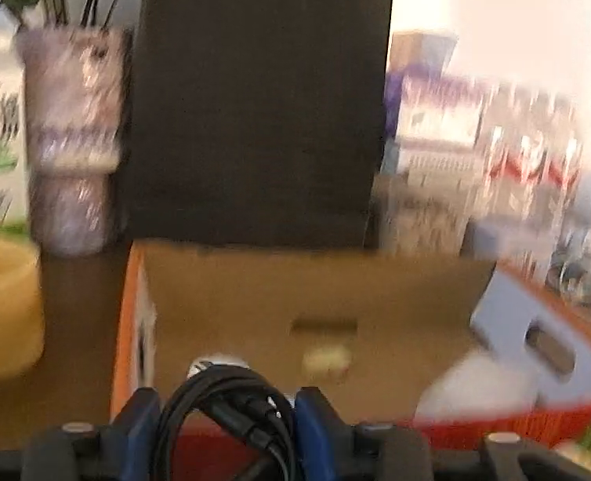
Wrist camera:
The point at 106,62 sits 0.545 m from the camera.
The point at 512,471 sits 0.086 m from the camera.
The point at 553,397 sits 0.414 m from the camera.
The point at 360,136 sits 0.602 m from the camera.
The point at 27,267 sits 0.376 m from the camera.
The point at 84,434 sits 0.098 m from the camera.
